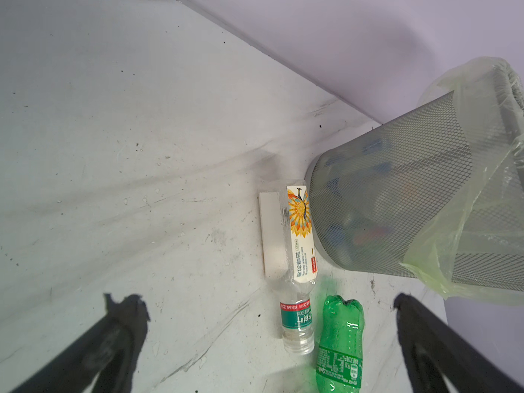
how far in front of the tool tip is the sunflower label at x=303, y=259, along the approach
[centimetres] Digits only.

17.4

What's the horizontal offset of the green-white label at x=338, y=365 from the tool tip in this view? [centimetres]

8.5 right

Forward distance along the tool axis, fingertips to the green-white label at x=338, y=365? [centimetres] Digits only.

12.6

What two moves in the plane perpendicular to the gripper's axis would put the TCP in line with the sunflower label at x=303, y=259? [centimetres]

3.7 right / 15.6 down

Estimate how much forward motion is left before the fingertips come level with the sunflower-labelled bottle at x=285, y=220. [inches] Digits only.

7.9

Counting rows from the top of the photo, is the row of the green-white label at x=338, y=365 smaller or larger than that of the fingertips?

larger

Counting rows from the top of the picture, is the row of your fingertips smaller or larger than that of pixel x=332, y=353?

smaller

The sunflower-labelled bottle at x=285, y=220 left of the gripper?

no

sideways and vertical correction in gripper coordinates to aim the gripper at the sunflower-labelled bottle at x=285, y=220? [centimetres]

1.5 right / 12.0 down

